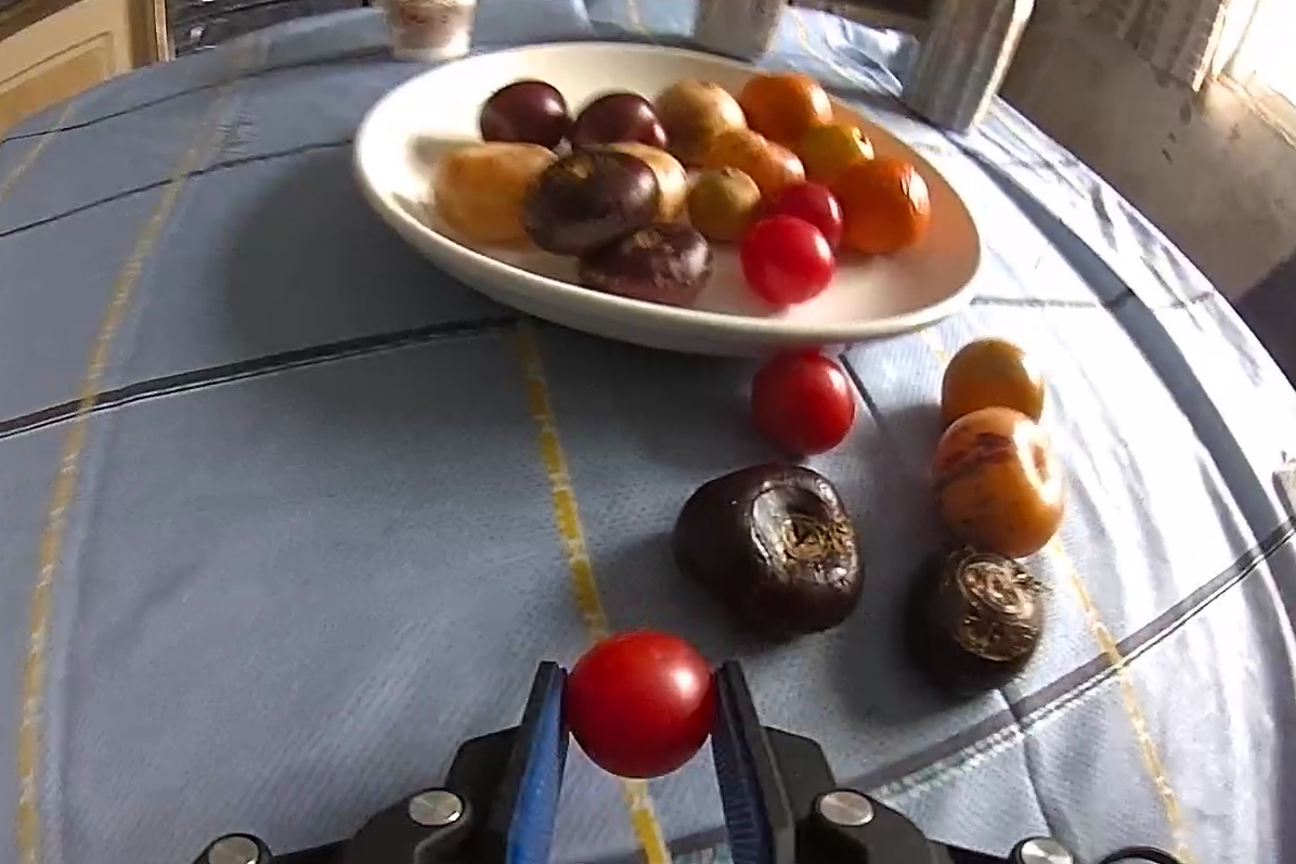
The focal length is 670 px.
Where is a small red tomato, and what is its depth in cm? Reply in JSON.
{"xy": [643, 703], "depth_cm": 10.8}
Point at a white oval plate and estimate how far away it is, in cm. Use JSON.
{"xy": [431, 131], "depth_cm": 24.5}
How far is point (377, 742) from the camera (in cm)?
13.4
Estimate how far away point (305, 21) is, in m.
0.372
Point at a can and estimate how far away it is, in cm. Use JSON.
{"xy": [746, 1], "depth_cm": 36.9}
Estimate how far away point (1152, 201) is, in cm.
105.8
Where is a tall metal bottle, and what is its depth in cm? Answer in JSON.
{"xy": [979, 12], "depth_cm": 32.9}
